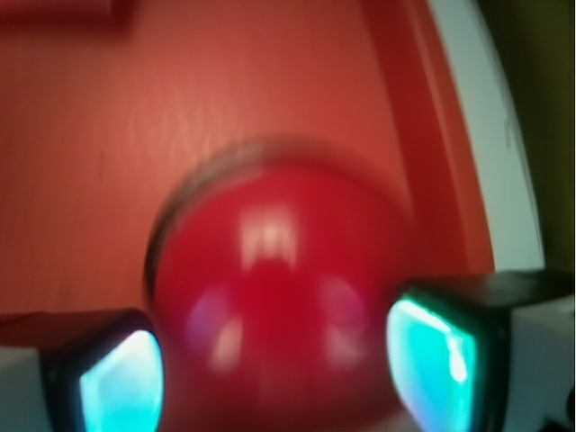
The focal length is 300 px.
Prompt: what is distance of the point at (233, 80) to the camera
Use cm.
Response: 10.2 centimetres

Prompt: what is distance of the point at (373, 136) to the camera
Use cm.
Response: 11.0 centimetres

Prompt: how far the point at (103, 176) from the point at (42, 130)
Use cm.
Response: 2.6 centimetres

